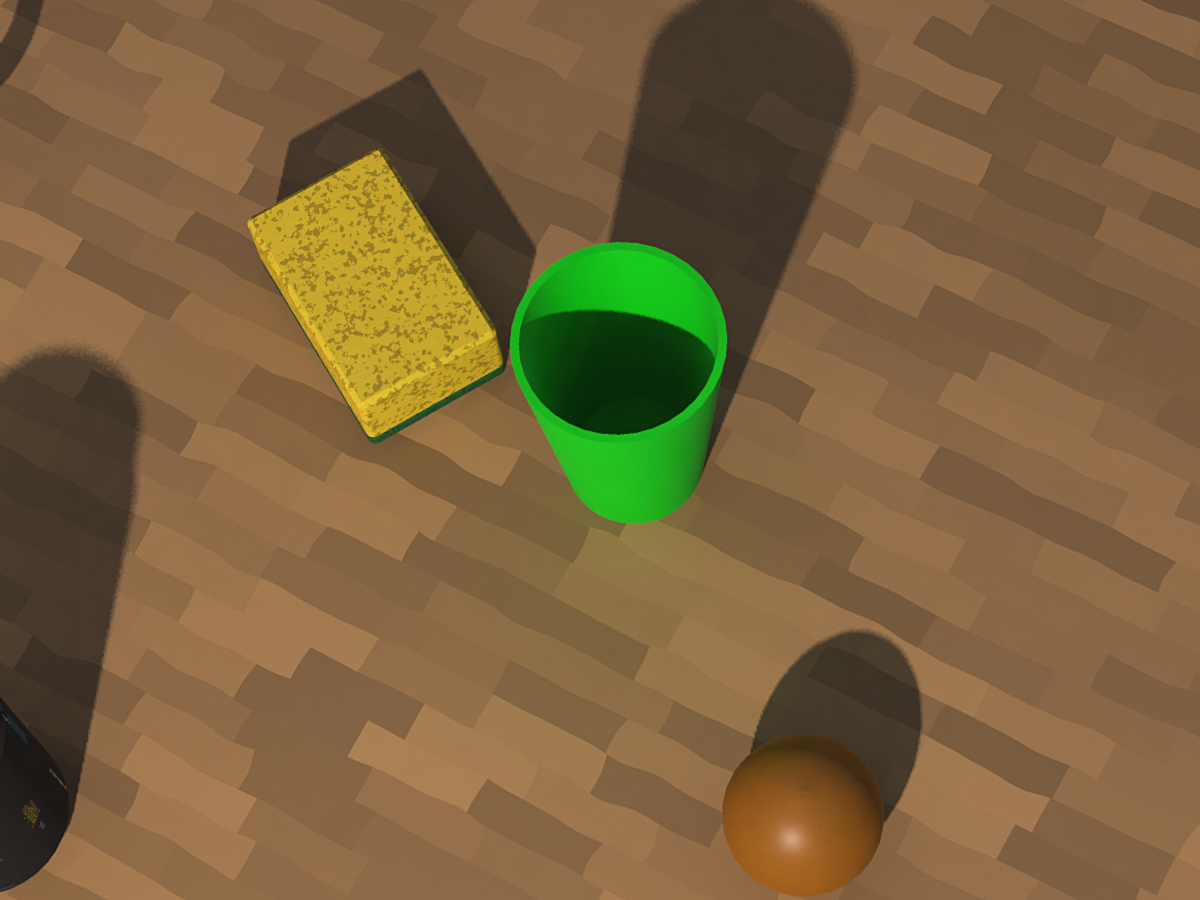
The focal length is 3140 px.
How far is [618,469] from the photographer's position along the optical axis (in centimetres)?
109.8

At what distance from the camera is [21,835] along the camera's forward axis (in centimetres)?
109.7

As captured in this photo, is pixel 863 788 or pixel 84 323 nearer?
pixel 863 788

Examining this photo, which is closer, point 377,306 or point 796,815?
point 796,815

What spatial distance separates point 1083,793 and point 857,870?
0.312 feet

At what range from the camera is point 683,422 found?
1.066m

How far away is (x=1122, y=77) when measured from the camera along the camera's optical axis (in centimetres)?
122.7

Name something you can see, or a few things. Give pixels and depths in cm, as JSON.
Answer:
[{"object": "sponge", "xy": [377, 295], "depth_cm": 117.0}, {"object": "cup", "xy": [623, 374], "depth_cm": 117.1}]

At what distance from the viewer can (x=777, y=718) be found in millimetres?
1145

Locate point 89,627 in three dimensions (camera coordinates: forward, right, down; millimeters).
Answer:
(1173, -190, 66)

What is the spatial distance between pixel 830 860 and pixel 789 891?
2.2 centimetres

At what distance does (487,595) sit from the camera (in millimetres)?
1168

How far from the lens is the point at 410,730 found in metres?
1.151

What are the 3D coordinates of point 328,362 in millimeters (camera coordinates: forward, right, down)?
(1173, -101, -33)

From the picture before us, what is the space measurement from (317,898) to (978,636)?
258mm

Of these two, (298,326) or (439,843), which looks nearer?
(439,843)

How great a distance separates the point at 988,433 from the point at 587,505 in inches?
6.01

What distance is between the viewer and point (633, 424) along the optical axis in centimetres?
118.4
